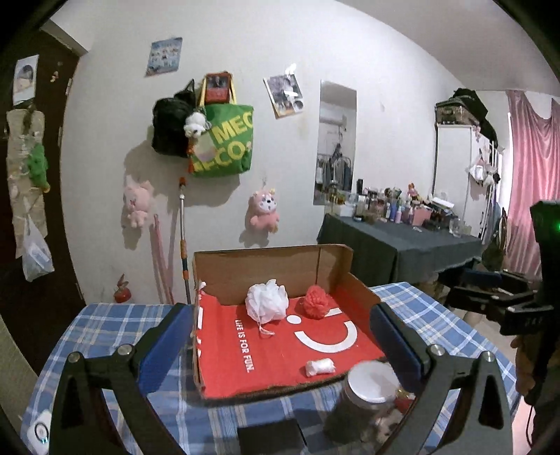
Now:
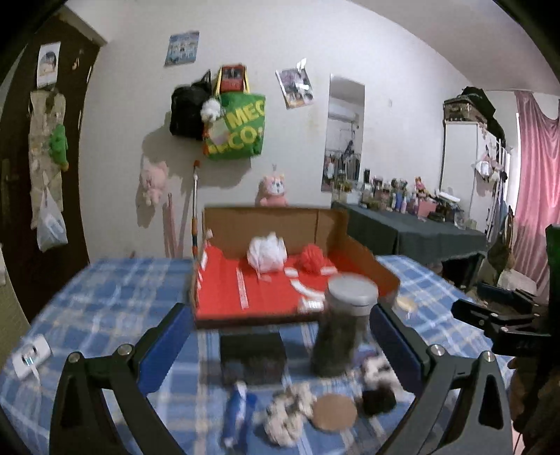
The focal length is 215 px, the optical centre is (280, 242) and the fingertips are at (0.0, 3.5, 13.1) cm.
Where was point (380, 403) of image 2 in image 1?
out of view
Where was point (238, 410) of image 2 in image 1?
out of view
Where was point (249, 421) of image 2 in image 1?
out of view
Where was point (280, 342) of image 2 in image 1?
[298, 431]
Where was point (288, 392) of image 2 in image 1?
out of view
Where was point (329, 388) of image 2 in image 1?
[344, 453]
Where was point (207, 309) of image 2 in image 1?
[211, 384]
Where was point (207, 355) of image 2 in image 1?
[222, 434]
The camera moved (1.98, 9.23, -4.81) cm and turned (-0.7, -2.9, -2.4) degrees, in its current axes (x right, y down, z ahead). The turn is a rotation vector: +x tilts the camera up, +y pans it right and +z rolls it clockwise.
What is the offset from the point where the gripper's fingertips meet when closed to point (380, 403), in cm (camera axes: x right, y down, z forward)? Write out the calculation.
In image 1: out of view, so can't triangulate
Estimated depth: about 16.4 cm
Right of the camera: about 10.8 cm
Down from the camera: about 17.3 cm
Offset = (right, down, depth) - fingertips = (10.8, 17.3, 16.4) - (0.0, 3.5, 13.1) = (10.8, 13.8, 3.3) cm
Between the fingers? no
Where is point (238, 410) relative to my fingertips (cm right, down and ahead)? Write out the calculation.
In image 1: out of view, so can't triangulate
Estimated depth: about 16.5 cm
Right of the camera: about -4.2 cm
Down from the camera: about 16.8 cm
Offset = (right, down, depth) - fingertips = (-4.2, 16.8, 16.5) - (0.0, 3.5, 13.1) = (-4.2, 13.3, 3.4) cm
Between the fingers? no
